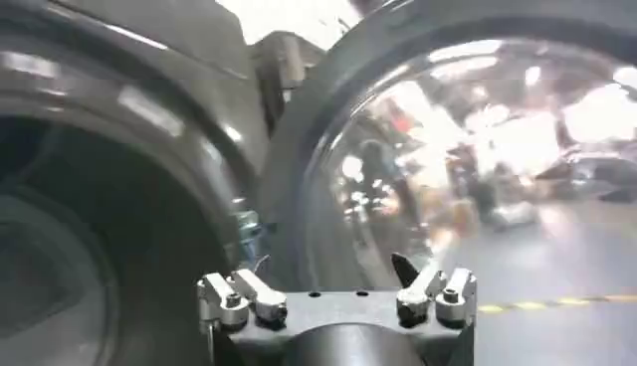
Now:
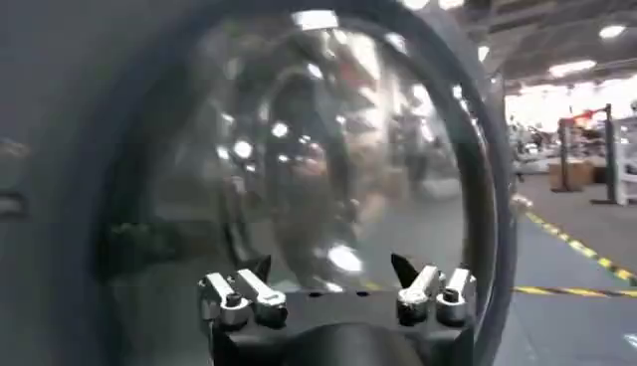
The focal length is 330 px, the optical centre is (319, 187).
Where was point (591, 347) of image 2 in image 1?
out of view
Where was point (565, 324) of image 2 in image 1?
out of view
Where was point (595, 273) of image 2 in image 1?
out of view
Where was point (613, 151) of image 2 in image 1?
out of view
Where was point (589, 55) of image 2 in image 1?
out of view
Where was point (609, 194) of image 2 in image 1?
out of view
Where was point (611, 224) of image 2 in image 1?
out of view
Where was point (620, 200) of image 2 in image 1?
out of view
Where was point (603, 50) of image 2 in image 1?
out of view
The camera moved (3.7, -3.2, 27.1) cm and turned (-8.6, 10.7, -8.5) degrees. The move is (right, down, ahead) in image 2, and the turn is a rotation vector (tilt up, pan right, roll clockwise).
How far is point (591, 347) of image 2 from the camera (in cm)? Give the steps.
Same point in image 1: out of view, so can't triangulate
Depth ~ 95.1 cm
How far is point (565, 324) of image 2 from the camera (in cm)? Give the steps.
Same point in image 1: out of view, so can't triangulate
Depth ~ 108.5 cm
